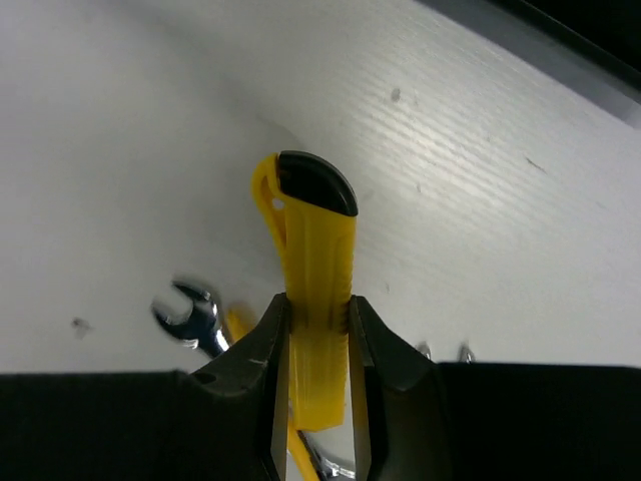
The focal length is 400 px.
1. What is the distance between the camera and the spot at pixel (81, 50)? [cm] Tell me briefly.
It's roughly 13.7 cm from the lens.
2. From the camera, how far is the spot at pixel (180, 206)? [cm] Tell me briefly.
That's 15.7 cm.
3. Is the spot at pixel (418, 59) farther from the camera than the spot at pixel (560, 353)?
no
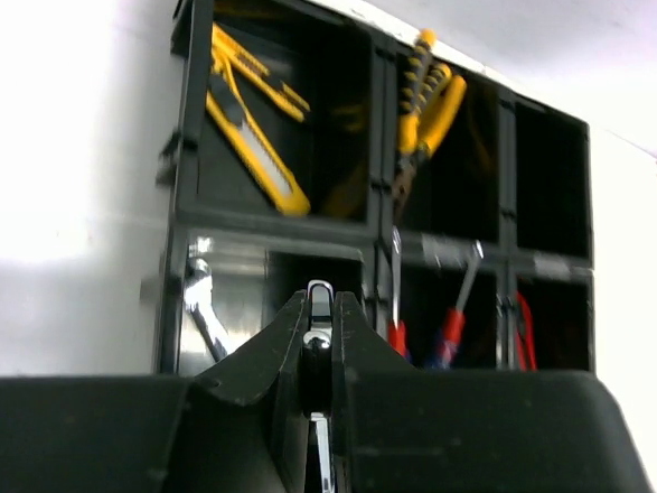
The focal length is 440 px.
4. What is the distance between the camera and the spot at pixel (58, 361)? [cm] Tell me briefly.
It's roughly 24.0 cm from the lens.
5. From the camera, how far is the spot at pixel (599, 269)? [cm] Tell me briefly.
That's 52.9 cm.
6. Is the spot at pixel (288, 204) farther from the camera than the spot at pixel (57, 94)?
yes
